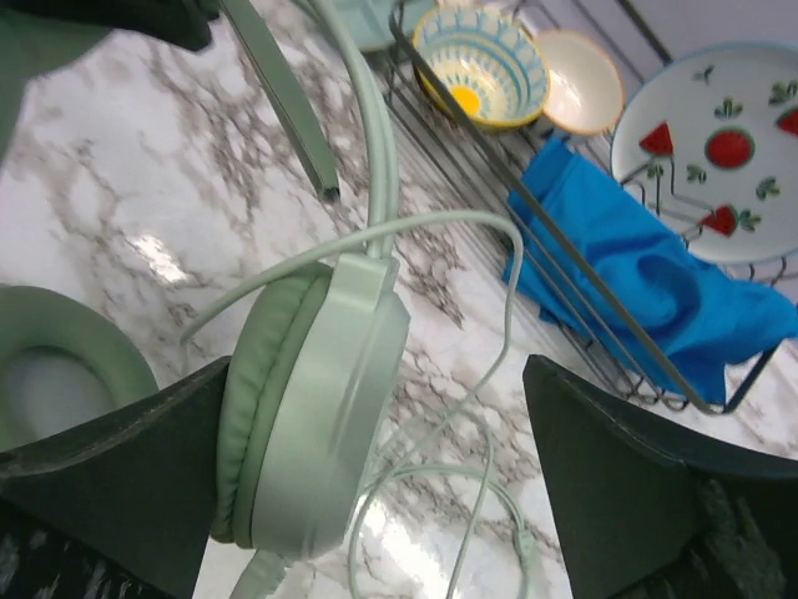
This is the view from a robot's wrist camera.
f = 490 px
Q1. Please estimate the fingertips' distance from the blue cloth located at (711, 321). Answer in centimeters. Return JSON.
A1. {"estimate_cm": 32.3}

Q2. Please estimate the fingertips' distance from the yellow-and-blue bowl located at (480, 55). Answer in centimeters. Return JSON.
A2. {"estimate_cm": 39.0}

